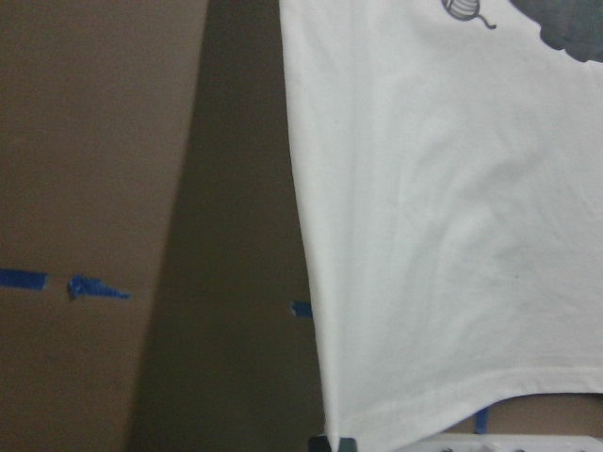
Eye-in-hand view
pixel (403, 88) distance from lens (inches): 11.9
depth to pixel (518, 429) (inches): 13.0
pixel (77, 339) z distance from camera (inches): 10.1
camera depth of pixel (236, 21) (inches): 10.9
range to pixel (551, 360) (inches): 13.4
